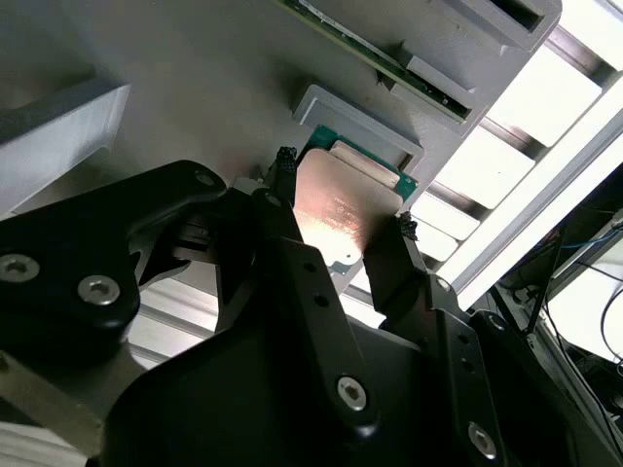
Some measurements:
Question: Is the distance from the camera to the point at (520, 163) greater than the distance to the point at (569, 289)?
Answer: No

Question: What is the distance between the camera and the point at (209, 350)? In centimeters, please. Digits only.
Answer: 6.7

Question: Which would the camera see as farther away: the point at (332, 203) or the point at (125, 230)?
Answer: point at (332, 203)

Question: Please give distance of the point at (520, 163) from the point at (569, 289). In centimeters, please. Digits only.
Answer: 119.9

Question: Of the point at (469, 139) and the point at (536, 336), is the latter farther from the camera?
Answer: Yes

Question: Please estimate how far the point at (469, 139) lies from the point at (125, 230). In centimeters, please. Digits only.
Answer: 16.0

